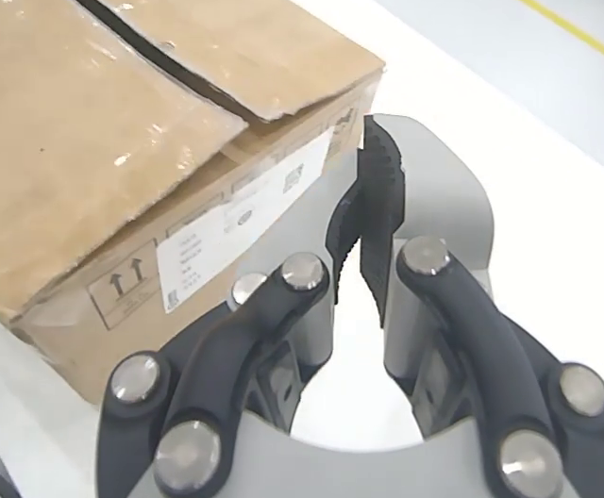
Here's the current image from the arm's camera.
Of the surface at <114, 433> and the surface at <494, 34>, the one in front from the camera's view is the surface at <114, 433>.
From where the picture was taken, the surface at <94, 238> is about 20.0cm away.
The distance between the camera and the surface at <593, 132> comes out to 151.6cm.
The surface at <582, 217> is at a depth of 45.5cm.
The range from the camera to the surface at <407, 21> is 169.2cm.
